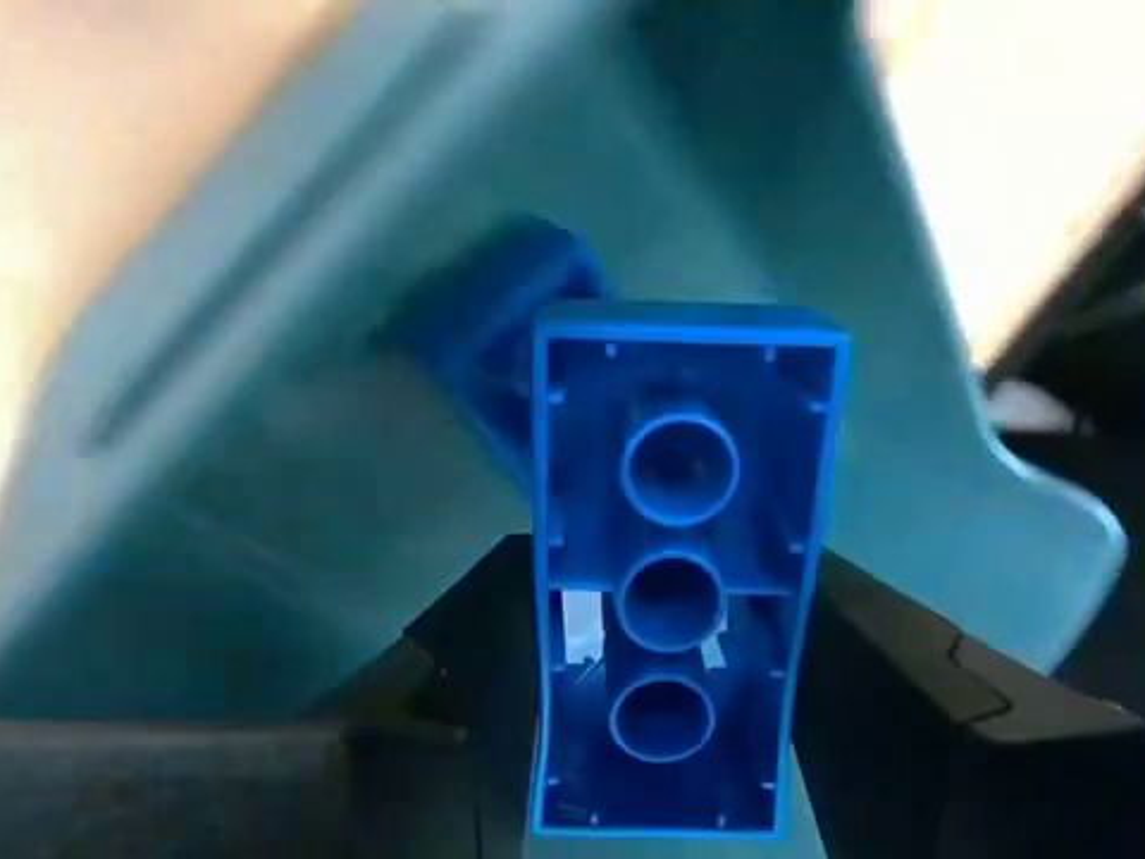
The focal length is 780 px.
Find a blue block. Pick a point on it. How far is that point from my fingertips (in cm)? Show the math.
Where the fingertips would meet: at (646, 571), depth ≈ 11.0 cm
Blue block: at (688, 390), depth ≈ 7.8 cm
Forward = object depth - fingertip depth = 7.8 - 11.0 = -3.2 cm
Right of the fingertips ≈ 0.1 cm
Down from the fingertips ≈ -2.4 cm
Straight-line distance = sqrt(forward^2 + right^2 + down^2) = sqrt((-3.2)^2 + 0.1^2 + (-2.4)^2) = 4.0 cm
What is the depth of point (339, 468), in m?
0.148
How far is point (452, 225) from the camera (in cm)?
13.2
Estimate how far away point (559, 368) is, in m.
0.078
